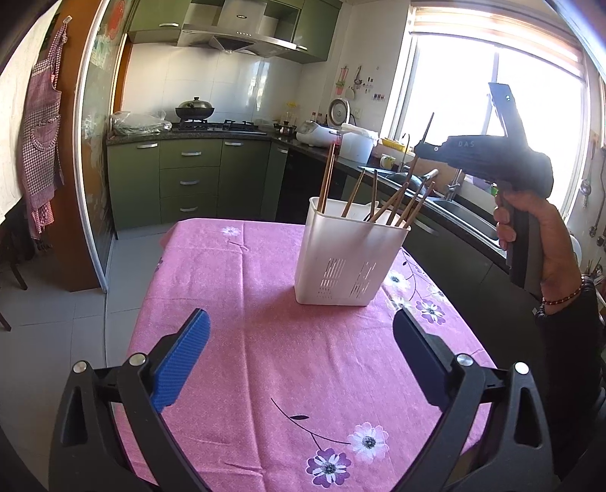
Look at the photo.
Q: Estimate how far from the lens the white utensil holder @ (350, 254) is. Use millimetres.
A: Depth: 314 mm.
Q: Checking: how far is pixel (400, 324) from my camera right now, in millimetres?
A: 103 mm.
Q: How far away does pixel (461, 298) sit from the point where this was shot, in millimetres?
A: I'd say 715 mm.
